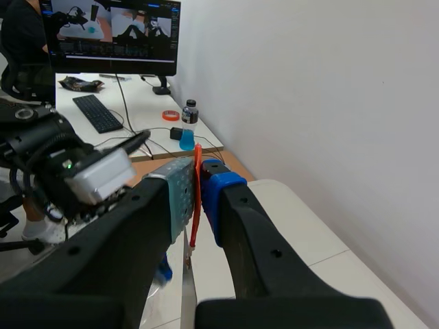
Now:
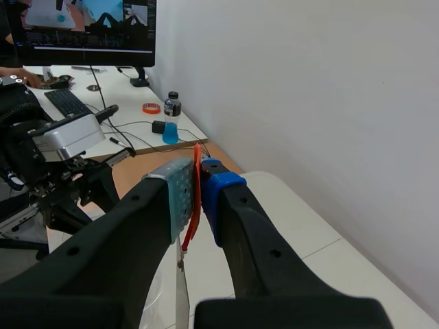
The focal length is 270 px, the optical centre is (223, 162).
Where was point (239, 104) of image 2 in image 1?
[254, 113]
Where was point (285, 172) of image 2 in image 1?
[297, 182]
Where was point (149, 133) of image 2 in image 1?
[167, 139]
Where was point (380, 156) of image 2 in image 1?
[391, 169]
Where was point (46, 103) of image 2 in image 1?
[75, 110]
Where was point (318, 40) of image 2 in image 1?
[332, 52]
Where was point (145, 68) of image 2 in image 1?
[167, 77]
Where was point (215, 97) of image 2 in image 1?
[231, 106]
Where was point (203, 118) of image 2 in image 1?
[220, 126]
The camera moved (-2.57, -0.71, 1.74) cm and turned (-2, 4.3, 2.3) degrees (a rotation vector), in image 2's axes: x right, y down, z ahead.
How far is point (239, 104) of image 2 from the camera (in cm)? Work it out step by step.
Match in image 1: (254, 113)
Lens distortion: small
With the camera's turn undone = (254, 113) rotated by (2, -4.3, -2.3) degrees = (232, 103)
Disparity in x = 232 − 239 = -7 px, too small to triangulate
Depth ≈ 103.5 cm
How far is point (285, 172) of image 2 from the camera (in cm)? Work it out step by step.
Match in image 1: (297, 182)
Lens distortion: small
With the camera's turn undone = (297, 182) rotated by (2, -4.3, -2.3) degrees = (276, 170)
Disparity in x = 276 − 285 = -9 px, too small to triangulate
Depth ≈ 90.2 cm
